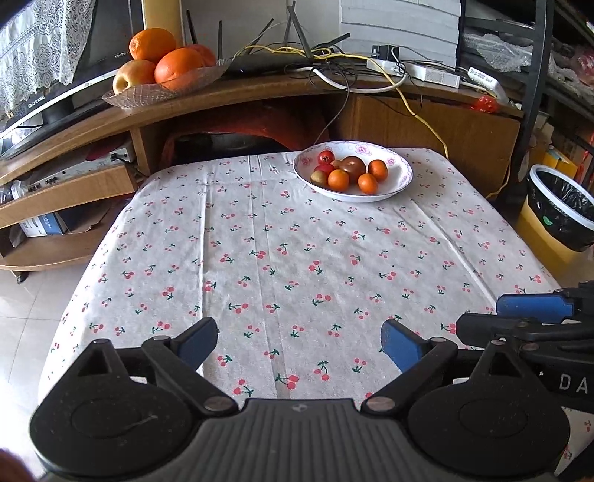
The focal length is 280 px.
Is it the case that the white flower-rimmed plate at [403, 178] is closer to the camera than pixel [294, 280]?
nope

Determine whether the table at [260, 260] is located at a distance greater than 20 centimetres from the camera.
yep

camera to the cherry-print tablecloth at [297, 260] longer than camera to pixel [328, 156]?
nope

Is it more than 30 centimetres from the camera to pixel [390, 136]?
yep

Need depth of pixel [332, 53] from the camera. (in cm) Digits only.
46.9

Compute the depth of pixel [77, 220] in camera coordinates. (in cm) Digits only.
55.2

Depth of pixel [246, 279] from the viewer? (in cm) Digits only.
26.3

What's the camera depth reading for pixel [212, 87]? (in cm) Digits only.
37.3

